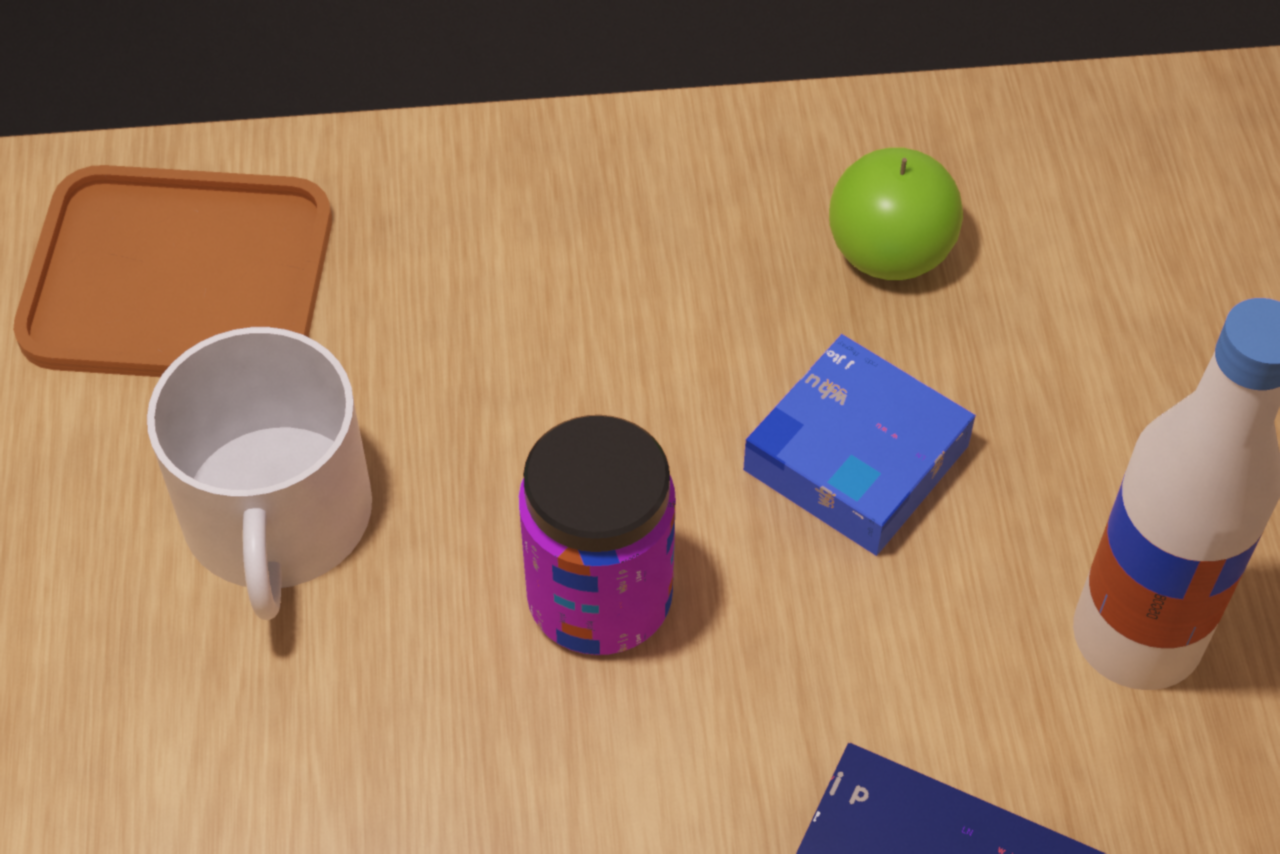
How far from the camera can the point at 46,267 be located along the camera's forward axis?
1059 millimetres

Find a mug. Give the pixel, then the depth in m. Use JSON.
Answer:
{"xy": [257, 439], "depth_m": 1.003}

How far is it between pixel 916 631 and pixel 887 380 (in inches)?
4.89

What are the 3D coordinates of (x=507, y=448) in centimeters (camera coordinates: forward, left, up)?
(100.5, 6.4, -1.0)

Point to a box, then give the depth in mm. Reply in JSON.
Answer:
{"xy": [858, 443], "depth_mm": 974}

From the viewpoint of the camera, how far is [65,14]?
7.784 ft

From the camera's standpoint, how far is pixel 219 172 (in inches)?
42.86

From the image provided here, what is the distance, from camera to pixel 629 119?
1125 mm

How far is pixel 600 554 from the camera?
0.869 m

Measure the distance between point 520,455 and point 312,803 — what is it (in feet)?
0.656

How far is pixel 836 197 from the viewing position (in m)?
1.038

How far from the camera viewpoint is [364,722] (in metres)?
0.923

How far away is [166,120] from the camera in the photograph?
2.282 meters

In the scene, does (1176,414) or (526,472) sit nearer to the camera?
(1176,414)

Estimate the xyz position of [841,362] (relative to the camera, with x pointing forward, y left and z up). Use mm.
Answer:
(1000, -97, 31)

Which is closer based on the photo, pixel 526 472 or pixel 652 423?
pixel 526 472

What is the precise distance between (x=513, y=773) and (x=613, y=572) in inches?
4.19

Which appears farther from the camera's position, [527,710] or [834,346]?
[834,346]

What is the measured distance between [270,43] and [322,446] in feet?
4.735
